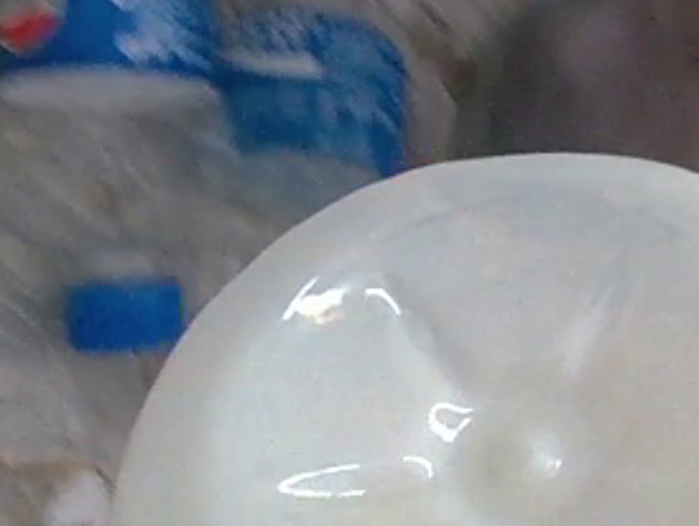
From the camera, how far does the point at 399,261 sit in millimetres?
74

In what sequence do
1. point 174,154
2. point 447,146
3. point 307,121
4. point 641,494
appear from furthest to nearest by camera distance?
point 447,146 → point 174,154 → point 307,121 → point 641,494

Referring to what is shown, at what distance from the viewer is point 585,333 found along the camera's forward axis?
6.7cm

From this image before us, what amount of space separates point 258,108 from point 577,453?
0.816ft

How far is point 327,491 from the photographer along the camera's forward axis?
0.065 m

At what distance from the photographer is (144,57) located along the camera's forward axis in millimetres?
266

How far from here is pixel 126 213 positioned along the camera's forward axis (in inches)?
12.70

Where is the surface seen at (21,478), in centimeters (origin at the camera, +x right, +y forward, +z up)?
(-8.7, 29.1, -5.9)

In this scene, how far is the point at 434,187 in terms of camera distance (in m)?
0.078

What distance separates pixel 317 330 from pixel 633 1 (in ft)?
1.185

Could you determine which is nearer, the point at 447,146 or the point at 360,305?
the point at 360,305

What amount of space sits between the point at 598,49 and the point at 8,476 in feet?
0.858

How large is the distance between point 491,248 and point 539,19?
383mm

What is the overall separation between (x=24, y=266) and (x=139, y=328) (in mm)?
43

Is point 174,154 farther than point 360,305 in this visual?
Yes

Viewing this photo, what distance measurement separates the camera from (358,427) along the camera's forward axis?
0.222 feet

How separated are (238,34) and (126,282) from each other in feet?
0.285

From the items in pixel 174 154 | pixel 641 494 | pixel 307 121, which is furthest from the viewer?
pixel 174 154

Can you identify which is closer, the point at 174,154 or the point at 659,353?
the point at 659,353

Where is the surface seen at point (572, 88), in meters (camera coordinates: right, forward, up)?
(0.090, 0.398, 0.071)

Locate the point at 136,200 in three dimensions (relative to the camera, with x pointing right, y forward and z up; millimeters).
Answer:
(-64, 326, 19)

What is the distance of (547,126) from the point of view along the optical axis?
401 mm

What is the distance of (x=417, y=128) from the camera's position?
0.420m
